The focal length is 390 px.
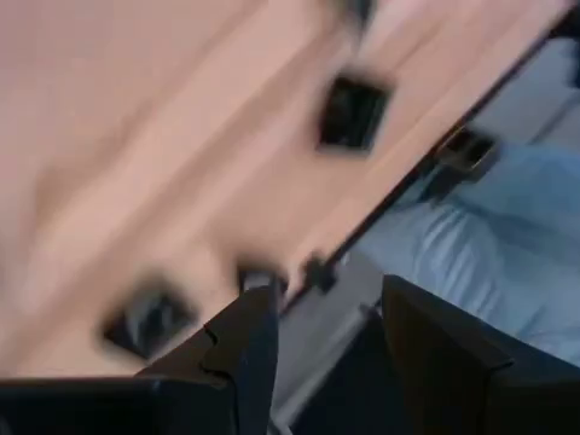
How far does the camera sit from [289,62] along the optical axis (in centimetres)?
27.3

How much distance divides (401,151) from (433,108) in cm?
5.0

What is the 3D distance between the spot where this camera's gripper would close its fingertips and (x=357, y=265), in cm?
33.2

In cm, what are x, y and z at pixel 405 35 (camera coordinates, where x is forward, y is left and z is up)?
(31.6, -9.3, 14.7)

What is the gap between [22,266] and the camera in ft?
0.798

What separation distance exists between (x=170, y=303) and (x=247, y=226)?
8.9 centimetres

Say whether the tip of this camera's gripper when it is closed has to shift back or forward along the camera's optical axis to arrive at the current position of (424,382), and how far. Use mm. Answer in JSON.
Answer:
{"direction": "back", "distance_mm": 30}

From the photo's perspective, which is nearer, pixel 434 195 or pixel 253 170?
pixel 253 170

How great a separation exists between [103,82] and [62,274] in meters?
0.131

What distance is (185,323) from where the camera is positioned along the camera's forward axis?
1.087 ft

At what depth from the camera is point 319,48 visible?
0.921 ft

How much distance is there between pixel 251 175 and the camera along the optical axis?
304 mm

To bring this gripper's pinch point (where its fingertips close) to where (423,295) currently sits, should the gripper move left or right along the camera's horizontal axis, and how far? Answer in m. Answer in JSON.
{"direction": "right", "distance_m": 0.021}

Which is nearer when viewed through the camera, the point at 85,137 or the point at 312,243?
the point at 85,137

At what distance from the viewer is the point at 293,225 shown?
1.160 ft

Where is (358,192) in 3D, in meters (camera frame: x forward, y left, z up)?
(0.378, -0.066, 0.024)

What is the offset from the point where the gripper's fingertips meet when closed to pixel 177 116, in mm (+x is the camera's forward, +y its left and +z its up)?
(141, 83, 85)

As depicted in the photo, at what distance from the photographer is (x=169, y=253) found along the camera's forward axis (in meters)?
0.298

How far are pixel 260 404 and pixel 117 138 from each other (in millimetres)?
206

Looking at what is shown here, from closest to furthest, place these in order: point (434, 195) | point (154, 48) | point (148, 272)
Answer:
1. point (154, 48)
2. point (148, 272)
3. point (434, 195)

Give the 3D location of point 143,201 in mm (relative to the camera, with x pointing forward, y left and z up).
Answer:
(266, 100, 11)

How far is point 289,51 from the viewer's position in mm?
269

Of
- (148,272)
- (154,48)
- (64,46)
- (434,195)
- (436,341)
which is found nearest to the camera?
(436,341)

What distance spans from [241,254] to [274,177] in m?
0.074

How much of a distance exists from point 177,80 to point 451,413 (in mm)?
230

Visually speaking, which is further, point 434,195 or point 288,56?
point 434,195

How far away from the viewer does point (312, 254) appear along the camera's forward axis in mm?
388
